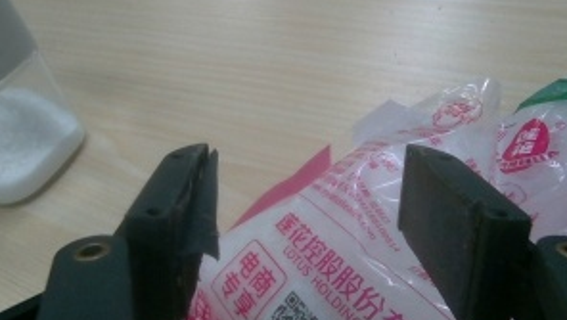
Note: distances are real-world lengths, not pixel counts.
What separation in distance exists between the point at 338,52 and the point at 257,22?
0.281ft

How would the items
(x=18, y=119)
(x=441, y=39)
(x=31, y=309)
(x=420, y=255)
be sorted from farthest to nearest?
(x=441, y=39) > (x=18, y=119) > (x=420, y=255) > (x=31, y=309)

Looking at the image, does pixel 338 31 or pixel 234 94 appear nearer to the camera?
pixel 234 94

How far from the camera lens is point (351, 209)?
14.3 cm

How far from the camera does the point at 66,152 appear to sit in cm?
24.3

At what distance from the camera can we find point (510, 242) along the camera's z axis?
6.9 centimetres

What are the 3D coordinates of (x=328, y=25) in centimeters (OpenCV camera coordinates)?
(3.6, -10.7, 33.0)

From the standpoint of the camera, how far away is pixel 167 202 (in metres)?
0.072

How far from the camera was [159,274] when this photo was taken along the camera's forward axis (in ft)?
0.226

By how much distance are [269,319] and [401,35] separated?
0.246 meters

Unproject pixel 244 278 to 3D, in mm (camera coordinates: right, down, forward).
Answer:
(-13, 39, 139)

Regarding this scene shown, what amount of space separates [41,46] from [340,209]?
343mm

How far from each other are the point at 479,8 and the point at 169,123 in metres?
0.250

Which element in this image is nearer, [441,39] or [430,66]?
[430,66]

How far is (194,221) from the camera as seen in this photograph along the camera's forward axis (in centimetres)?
8.0

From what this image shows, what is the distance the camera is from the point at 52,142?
0.234 meters

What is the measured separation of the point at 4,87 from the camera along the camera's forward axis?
0.644ft

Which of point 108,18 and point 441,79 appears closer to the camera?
point 441,79

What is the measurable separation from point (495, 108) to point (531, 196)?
0.038 meters

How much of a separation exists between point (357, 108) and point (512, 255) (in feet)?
0.629

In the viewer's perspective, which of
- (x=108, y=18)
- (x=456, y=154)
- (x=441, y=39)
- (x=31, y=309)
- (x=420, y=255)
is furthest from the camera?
(x=108, y=18)

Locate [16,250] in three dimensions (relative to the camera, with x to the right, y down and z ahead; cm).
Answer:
(-13.7, 4.6, 20.8)

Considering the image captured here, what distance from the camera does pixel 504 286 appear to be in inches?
2.84
